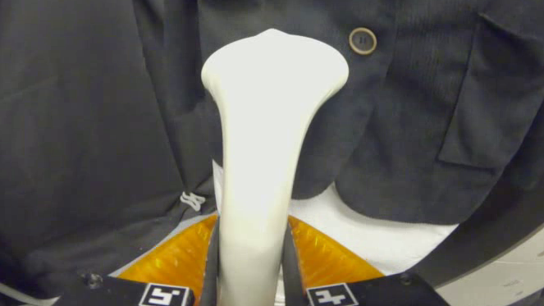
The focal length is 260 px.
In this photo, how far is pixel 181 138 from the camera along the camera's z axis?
113.0 cm

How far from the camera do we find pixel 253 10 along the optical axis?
19.5 centimetres

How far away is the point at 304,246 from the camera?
0.387 feet

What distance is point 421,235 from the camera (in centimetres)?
27.2

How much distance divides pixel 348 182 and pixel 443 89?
137mm

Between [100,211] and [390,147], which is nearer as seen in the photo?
[390,147]

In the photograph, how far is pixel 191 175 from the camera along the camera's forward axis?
1.330 meters

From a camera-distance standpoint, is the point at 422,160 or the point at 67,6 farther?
the point at 67,6

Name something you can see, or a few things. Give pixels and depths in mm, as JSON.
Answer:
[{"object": "dark corduroy jacket", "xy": [436, 19], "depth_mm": 144}, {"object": "white garment steamer", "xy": [260, 158], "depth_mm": 128}]

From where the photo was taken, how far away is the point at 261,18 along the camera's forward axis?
19.8cm

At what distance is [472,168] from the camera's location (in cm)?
20.1

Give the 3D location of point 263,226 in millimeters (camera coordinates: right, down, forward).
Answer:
(-3, 40, 119)

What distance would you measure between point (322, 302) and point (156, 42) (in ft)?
2.888

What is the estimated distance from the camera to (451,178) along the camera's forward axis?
212mm

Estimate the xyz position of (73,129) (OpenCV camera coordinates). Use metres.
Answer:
(-0.660, -0.061, 0.698)

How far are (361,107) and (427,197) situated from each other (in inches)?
5.15

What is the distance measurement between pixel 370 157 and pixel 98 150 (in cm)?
93.1

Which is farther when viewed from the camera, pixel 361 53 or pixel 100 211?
pixel 100 211
